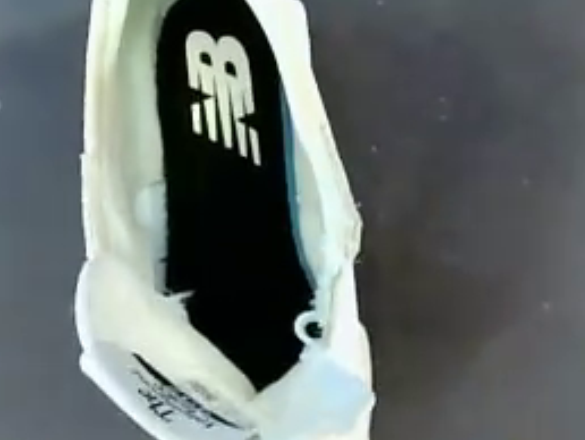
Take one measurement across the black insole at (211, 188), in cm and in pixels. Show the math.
Real span ≈ 5.1 cm
Opposite edges: (167, 195), (286, 178)
Apparent span = √((286 − 167)² + (195 − 178)²) = 120 px
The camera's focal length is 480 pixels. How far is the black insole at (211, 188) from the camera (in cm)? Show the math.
Distance from the camera = focal length × real span / apparent span = 480 × 5.1 / 120 = 20.4 cm
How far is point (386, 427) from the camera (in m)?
0.259
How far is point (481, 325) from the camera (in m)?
0.249
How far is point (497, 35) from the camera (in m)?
0.220
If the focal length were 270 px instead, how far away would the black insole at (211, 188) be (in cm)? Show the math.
Distance from the camera = focal length × real span / apparent span = 270 × 5.1 / 120 = 11.5 cm
